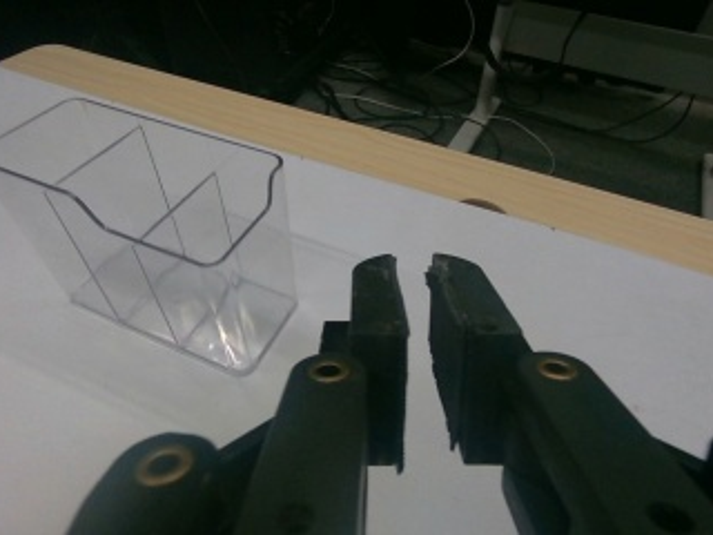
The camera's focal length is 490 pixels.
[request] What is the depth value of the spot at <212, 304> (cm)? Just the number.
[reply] 21.9
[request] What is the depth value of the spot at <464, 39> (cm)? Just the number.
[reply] 173.8
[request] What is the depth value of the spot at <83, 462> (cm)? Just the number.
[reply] 22.6
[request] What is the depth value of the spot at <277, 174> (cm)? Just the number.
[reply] 21.9
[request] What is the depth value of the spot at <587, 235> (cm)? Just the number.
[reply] 36.9
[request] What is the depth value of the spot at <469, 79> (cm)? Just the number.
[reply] 182.0
